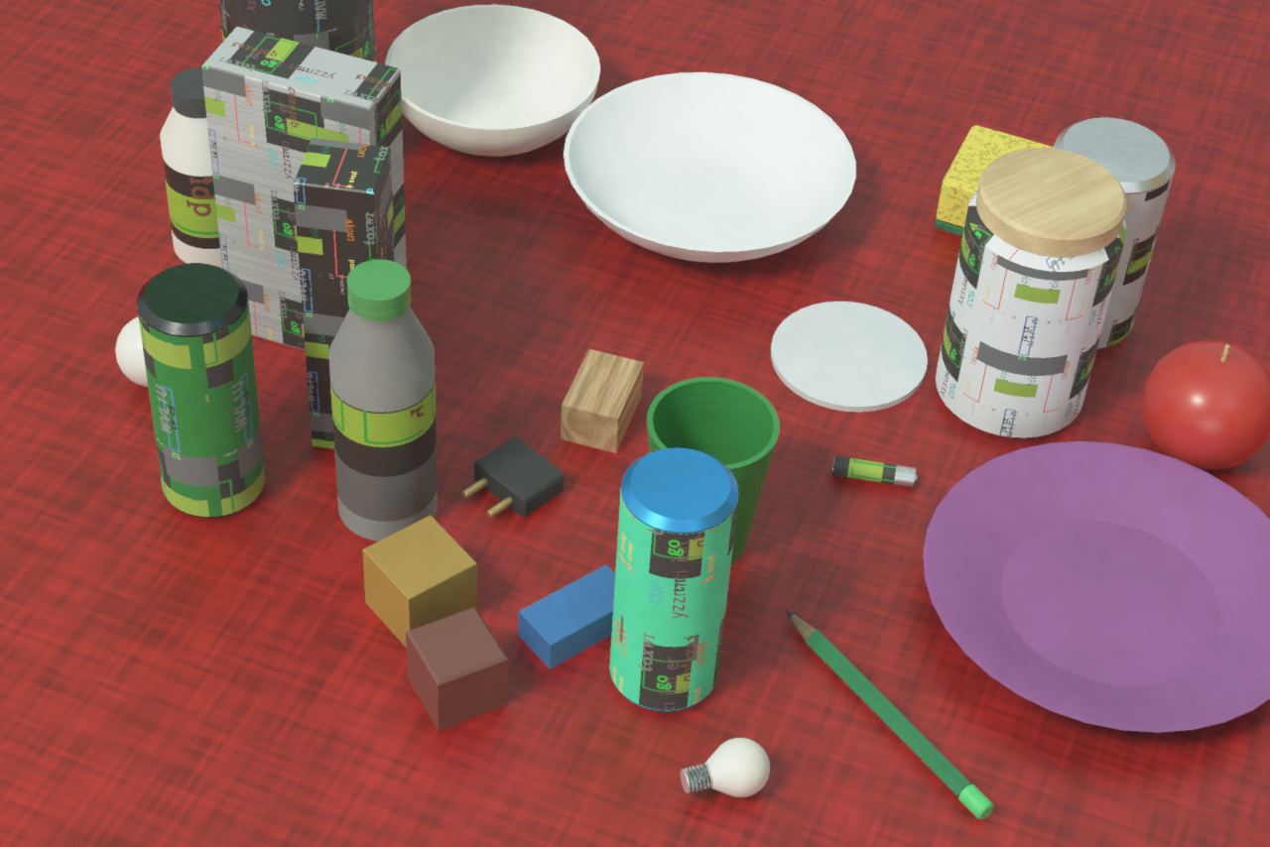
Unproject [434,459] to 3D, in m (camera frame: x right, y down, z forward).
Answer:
(-0.102, 0.018, 1.143)

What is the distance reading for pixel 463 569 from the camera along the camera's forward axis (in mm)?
1092

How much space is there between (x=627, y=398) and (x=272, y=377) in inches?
7.86

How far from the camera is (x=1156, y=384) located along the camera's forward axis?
1201mm

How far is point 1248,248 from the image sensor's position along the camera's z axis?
53.67 inches

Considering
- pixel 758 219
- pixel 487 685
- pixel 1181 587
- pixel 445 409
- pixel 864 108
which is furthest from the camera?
pixel 864 108

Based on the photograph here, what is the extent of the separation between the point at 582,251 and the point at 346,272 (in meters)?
0.246

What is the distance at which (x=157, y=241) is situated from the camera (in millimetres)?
1319

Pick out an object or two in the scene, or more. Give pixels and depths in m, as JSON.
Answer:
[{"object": "can", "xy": [202, 389], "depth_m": 1.094}, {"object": "bowl", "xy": [494, 77], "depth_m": 1.441}]

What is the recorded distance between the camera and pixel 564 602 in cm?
110.7

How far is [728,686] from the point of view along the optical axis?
1.098 meters

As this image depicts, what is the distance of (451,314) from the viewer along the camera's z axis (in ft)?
4.215

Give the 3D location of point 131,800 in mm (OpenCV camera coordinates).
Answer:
(-231, 173, 1033)

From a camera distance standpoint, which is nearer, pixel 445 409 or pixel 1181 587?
pixel 1181 587

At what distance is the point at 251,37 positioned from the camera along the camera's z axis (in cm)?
116.2

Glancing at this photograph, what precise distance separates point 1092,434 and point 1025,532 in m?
0.094

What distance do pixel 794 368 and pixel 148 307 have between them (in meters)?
0.372

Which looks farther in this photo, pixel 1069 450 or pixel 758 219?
pixel 758 219
